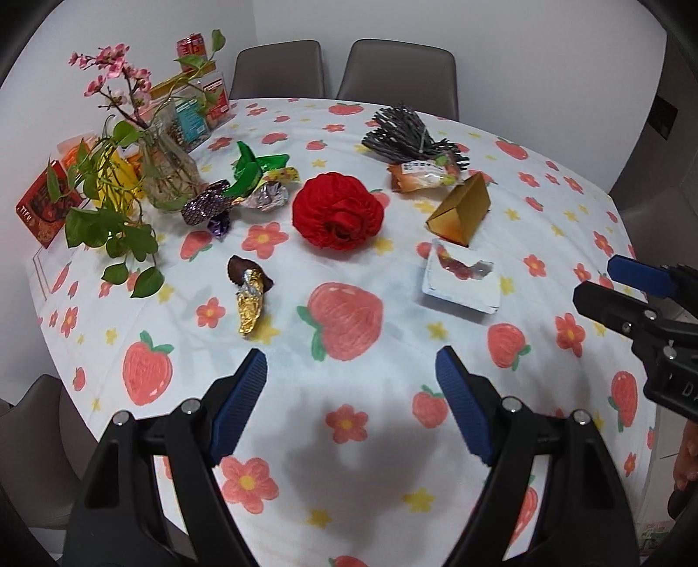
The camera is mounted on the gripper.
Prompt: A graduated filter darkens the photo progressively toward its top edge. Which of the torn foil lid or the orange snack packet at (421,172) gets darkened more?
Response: The orange snack packet

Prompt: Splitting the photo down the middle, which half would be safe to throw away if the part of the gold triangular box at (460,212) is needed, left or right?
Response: Left

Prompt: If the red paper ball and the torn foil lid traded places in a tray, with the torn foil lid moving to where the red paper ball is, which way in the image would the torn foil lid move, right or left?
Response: Left

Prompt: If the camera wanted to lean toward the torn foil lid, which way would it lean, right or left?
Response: Right

